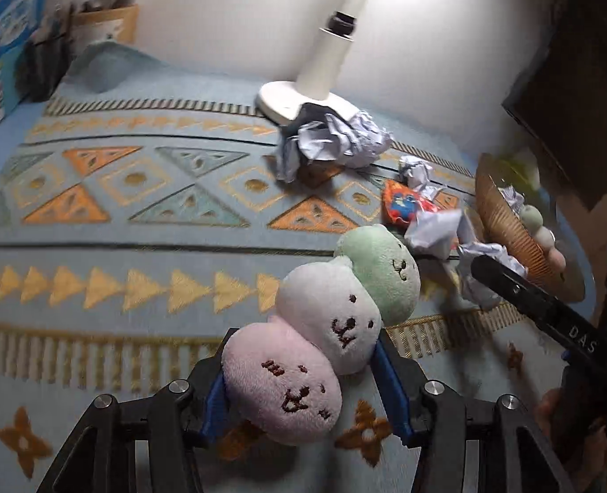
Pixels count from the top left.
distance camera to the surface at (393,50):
13 inches.
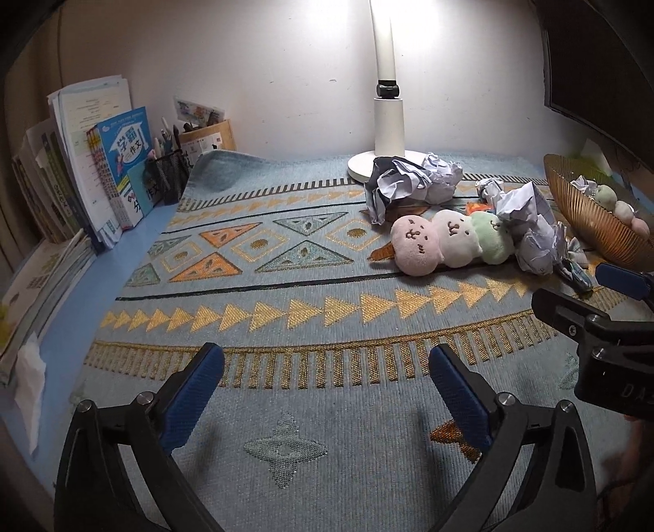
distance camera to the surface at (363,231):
9 inches.
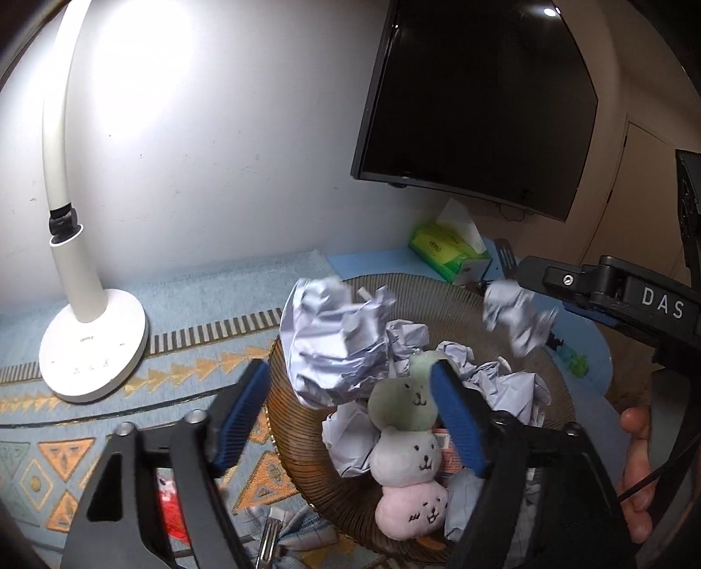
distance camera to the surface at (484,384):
7 inches.
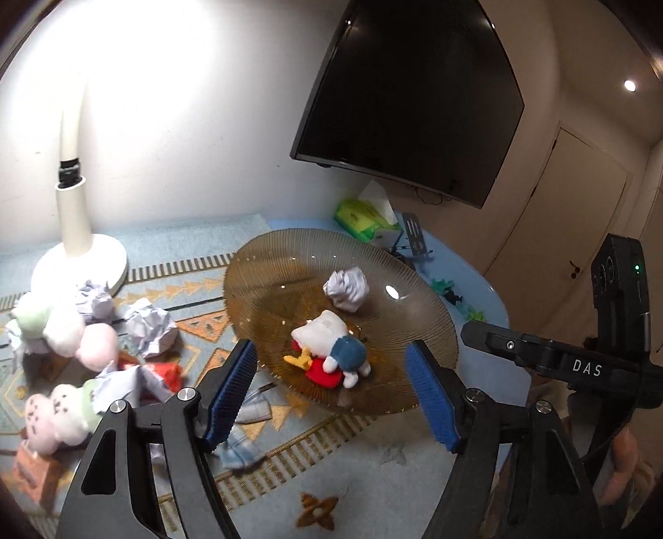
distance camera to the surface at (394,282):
14 inches.
